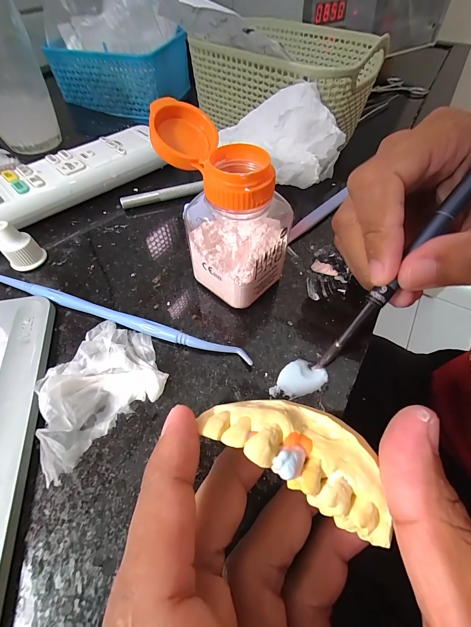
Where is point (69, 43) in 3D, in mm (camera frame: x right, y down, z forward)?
(-194, -316, 315)

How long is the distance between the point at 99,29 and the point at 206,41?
0.208 m

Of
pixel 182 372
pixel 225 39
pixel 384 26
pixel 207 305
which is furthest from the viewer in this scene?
pixel 384 26

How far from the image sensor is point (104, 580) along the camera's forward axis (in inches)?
3.45

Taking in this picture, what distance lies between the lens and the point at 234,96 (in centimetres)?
24.4

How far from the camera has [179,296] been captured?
0.155 meters

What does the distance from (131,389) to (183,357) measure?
0.027m

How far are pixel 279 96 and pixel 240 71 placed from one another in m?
0.057

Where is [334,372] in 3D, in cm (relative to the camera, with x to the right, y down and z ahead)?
(4.8, 2.8, 13.0)

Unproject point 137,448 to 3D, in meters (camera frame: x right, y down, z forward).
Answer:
(-0.040, 0.055, 0.110)

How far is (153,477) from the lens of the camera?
6.5cm

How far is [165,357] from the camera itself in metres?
0.133

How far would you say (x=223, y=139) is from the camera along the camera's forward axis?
0.208 metres

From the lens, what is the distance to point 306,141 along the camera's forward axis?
19.3 cm

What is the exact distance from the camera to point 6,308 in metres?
0.140

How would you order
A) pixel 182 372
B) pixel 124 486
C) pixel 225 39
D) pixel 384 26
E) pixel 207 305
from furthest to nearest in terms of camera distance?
pixel 384 26 → pixel 225 39 → pixel 207 305 → pixel 182 372 → pixel 124 486

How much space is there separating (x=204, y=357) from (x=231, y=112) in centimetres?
24.8

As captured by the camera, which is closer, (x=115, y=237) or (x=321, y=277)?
(x=321, y=277)

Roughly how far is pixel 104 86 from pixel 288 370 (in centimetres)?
38.1

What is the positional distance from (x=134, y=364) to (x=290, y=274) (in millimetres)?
101

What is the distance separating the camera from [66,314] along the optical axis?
0.146 metres

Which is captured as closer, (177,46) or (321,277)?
(321,277)

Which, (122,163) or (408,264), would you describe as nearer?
(408,264)
